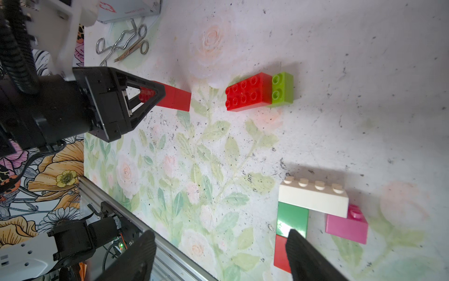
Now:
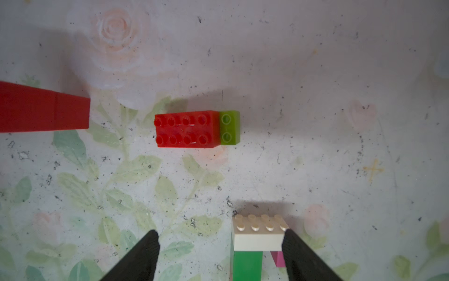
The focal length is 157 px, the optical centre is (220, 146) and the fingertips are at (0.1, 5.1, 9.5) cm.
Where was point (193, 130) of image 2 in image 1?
[248, 90]
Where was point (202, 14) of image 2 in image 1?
[267, 6]
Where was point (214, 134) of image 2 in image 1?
[264, 92]
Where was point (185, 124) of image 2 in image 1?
[243, 88]
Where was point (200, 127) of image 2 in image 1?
[252, 87]
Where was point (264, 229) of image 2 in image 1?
[313, 187]
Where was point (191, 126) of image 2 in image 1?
[246, 88]
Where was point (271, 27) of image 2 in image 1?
out of view
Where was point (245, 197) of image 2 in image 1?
[299, 160]
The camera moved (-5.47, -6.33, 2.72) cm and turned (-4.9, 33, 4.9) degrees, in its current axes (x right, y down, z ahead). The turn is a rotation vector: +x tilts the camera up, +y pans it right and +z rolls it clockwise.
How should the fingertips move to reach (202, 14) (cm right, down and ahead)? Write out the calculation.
Same point in image 1: (267, 6)
Lens distortion: small
Without the rotation = (267, 6) rotated by (4.9, -33, -4.9) degrees = (160, -23)
Disparity in x = 160 - 202 = -42 px
Pixels from centre = 160 - 220 = -60 px
Depth = (focal length · move right - pixels from centre · move ahead) / disparity = (157 · (-5.47) - (-60) · 2.72) / (-42) = (-858.79 - (-163.2)) / (-42) = -695.59 / (-42) = 16.6 cm
Right of the camera ≈ -1.9 cm
Down from the camera ≈ -13.0 cm
From the fingertips = (right, down, depth) - fingertips = (-1.9, -13.0, 16.6) - (0.1, 5.1, 9.5) = (-2.0, -18.1, 7.1) cm
Between the fingers? no
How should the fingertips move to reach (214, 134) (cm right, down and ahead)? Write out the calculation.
Same point in image 1: (264, 92)
Lens distortion: small
Without the rotation = (264, 92) rotated by (4.9, -33, -4.9) degrees = (165, 75)
Disparity in y = 75 - 134 = -59 px
Pixels from centre = 75 - 146 = -71 px
Depth = (focal length · move down - pixels from centre · move ahead) / disparity = (157 · (-6.33) - (-71) · 2.72) / (-59) = (-993.81 - (-193.12)) / (-59) = -800.69 / (-59) = 13.6 cm
Right of the camera = (x - centre x) · depth / focal length = (214 - 220) · 13.6 / 157 = -0.5 cm
Down from the camera = (y - centre y) · depth / focal length = (134 - 146) · 13.6 / 157 = -1.0 cm
From the fingertips = (right, down, depth) - fingertips = (-0.5, -1.0, 13.6) - (0.1, 5.1, 9.5) = (-0.6, -6.1, 4.1) cm
Between the fingers? no
